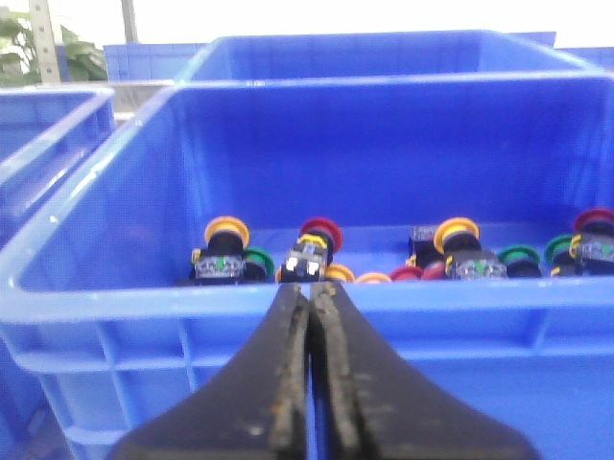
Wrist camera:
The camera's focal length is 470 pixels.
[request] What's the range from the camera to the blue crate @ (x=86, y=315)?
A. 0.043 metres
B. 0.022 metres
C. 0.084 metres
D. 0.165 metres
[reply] D
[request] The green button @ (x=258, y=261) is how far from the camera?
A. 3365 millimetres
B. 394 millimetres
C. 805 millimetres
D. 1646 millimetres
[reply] B
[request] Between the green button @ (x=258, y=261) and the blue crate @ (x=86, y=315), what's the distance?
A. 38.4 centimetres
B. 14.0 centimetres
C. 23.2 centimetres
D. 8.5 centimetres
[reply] C
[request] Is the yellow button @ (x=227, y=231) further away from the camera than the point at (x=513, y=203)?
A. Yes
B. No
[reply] B
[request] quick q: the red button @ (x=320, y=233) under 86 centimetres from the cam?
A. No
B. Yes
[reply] B
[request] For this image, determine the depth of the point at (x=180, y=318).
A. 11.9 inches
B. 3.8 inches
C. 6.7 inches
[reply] C
